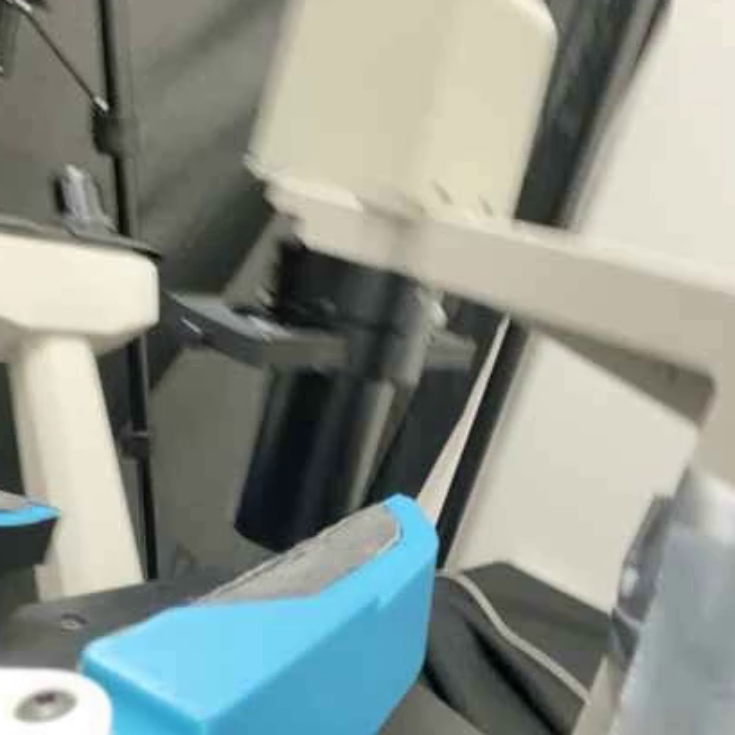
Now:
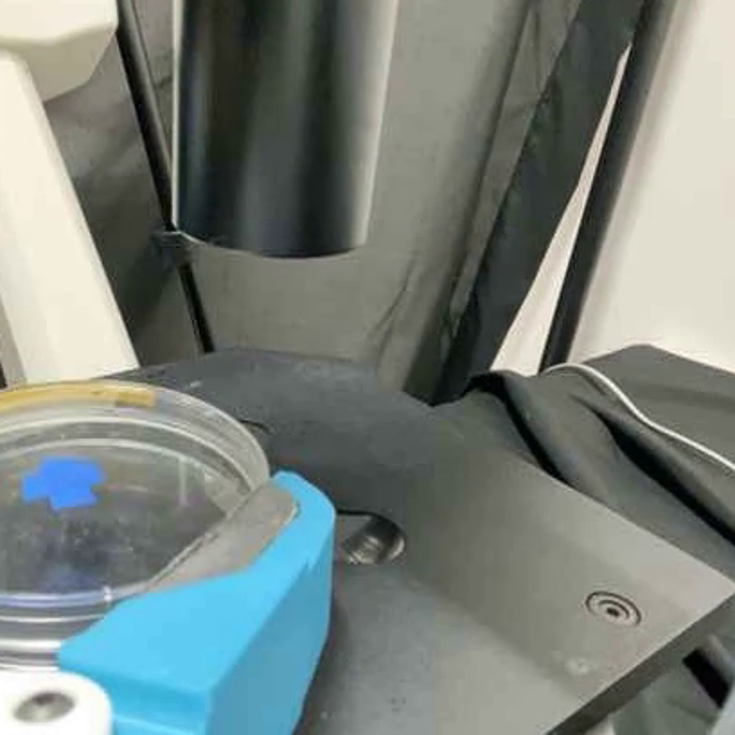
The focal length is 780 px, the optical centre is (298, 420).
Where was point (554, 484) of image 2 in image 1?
[439, 705]
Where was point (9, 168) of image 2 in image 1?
[73, 424]
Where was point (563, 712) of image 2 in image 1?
out of view
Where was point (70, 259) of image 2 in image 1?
[108, 494]
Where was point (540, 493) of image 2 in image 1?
[430, 711]
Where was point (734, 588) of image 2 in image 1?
out of view
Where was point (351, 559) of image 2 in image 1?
out of view
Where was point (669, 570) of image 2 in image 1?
out of view
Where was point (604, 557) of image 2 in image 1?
out of view
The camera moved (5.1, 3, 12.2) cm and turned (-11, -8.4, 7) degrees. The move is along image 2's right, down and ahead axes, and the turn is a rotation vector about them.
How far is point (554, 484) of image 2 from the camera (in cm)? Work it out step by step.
Match in image 1: (439, 705)
Lens distortion: small
Corrected for the turn = (439, 705) rotated by (11, 8.4, -7) degrees = (576, 527)
Parallax in y = 527 − 484 = 43 px
Pixels from centre = 527 − 420 = 107 px
Depth = (focal length × move down − pixels from centre × move ahead) / parallax = (780 × 3 − 107 × 12.2) / 43 = (2340 − 1305.4) / 43 = 1034.6 / 43 = 24.1 cm
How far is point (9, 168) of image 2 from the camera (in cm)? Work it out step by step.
Match in image 1: (73, 424)
Lens distortion: small
Corrected for the turn = (73, 424) rotated by (11, 8.4, -7) degrees = (183, 295)
Parallax in x = 183 − 9 = 174 px
Pixels from centre = 183 − 298 = -115 px
Depth = (focal length × move right − pixels from centre × move ahead) / parallax = (780 × 5.1 − (-115) × 12.2) / 174 = (3978 − (-1403)) / 174 = 5381 / 174 = 30.9 cm
